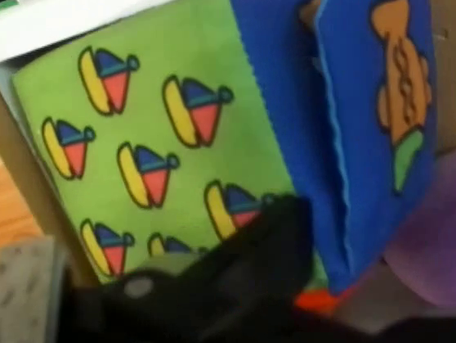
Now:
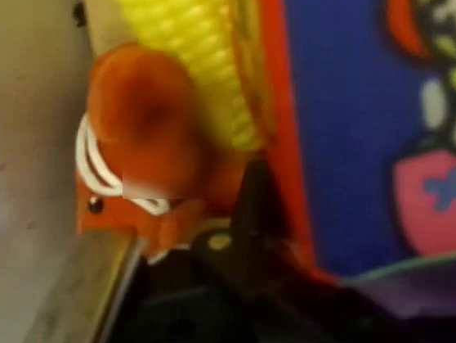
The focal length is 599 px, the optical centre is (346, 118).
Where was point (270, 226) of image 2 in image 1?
on the gripper
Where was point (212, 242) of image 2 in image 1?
on the gripper
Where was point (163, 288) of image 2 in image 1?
on the gripper
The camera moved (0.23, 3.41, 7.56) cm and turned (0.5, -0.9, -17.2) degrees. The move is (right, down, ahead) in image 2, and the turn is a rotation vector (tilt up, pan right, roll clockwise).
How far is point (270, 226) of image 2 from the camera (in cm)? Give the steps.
Same point in image 1: it moves with the camera, so can't triangulate
Depth ≈ 12.7 cm
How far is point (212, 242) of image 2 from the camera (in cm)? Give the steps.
Same point in image 1: it moves with the camera, so can't triangulate
Depth ≈ 11.6 cm
